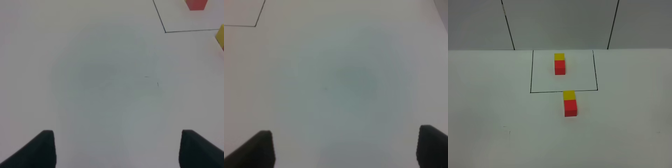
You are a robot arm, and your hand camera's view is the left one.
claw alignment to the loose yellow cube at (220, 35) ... Right by 24 cm, then up by 3 cm.
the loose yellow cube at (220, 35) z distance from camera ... 38 cm.
